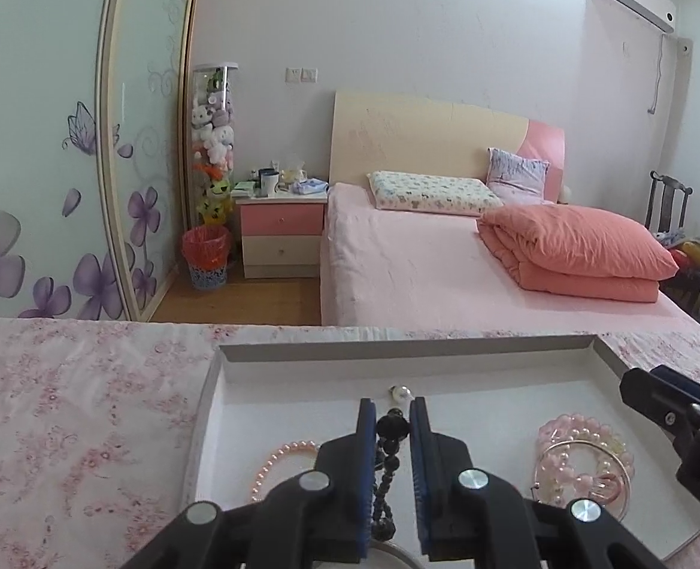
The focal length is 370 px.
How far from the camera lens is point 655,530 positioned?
132mm

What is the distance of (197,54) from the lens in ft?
5.590

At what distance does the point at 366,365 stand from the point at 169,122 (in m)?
1.978

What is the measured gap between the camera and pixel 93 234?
1139 mm

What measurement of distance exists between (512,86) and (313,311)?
5.940 ft

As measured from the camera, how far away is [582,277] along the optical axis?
3.447 ft

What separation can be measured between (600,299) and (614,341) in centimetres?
96.7

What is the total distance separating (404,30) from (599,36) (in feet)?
4.693

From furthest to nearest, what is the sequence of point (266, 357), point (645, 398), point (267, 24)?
point (267, 24), point (266, 357), point (645, 398)

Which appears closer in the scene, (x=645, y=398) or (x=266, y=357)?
(x=645, y=398)

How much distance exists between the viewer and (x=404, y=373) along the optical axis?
268 millimetres

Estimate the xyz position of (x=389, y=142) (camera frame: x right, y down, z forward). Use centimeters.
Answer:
(20.8, -81.2, 198.9)

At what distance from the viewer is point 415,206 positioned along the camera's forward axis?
5.598 feet

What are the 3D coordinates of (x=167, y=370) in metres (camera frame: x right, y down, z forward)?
(-0.151, 0.066, 0.269)

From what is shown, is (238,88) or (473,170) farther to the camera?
(473,170)

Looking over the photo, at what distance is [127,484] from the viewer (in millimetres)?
172

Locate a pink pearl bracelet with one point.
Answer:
[281,463]

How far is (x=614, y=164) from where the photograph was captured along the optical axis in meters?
2.146
